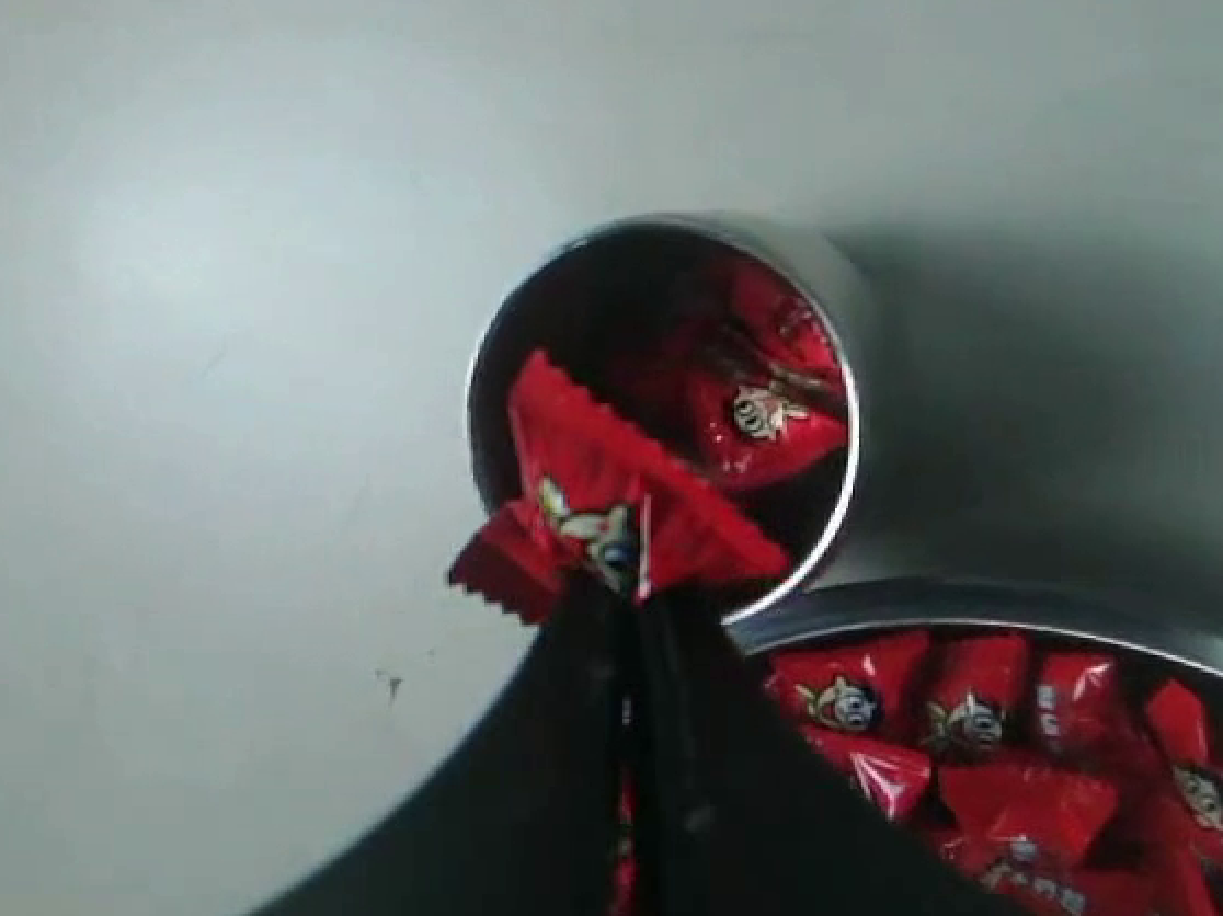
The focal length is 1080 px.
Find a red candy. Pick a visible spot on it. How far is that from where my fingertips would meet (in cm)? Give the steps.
Where the fingertips would meet: at (631, 643), depth ≈ 12.0 cm
Red candy: at (851, 689), depth ≈ 21.1 cm
Ahead = object depth − fingertip depth = 21.1 − 12.0 = 9.1 cm
Right of the fingertips ≈ 4.2 cm
Down from the fingertips ≈ 3.3 cm
Total distance = √(ahead² + right² + down²) = √(9.1² + 4.2² + 3.3²) = 10.6 cm
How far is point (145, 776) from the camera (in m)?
0.307
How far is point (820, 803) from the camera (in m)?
0.072
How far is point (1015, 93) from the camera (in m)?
0.222
